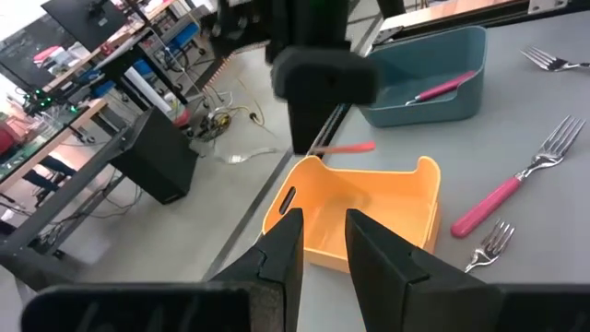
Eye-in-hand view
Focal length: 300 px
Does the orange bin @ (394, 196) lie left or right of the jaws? Right
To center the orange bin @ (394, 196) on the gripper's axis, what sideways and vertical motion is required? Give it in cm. 12.1 cm right; 12.0 cm down
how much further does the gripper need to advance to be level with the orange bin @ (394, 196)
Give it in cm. 27.5 cm
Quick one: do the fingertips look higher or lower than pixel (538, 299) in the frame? Higher
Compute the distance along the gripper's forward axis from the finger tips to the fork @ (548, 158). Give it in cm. 23.3 cm
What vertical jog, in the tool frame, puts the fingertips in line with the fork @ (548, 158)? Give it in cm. 5.1 cm down
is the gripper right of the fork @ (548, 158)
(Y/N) N
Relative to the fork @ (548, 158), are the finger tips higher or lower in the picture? Lower
